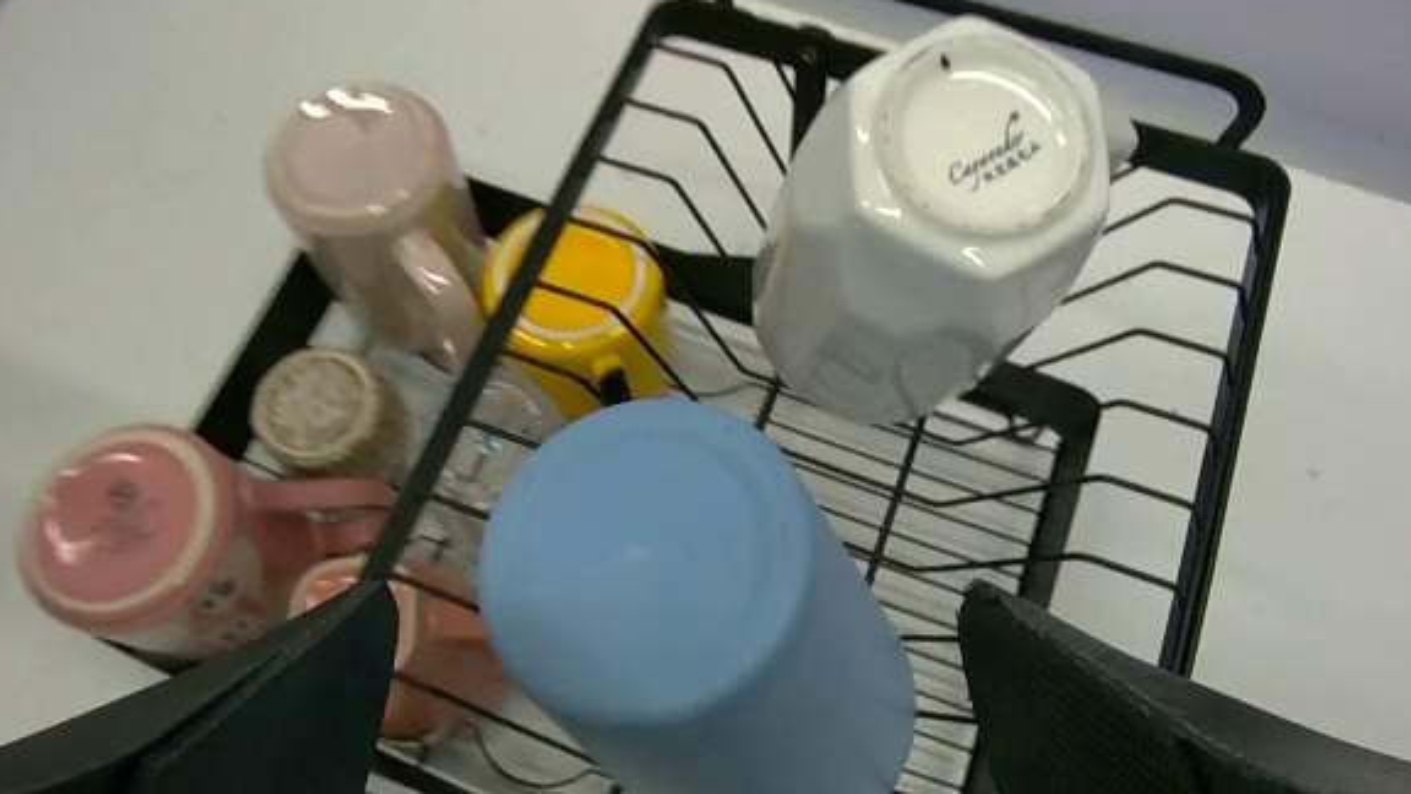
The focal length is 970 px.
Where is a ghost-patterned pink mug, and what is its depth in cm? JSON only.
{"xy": [155, 547], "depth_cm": 36.8}
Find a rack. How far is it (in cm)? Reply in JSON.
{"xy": [1069, 486], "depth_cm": 45.3}
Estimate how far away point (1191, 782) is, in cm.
8.0
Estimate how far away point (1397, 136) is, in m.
0.569
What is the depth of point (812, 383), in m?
0.293
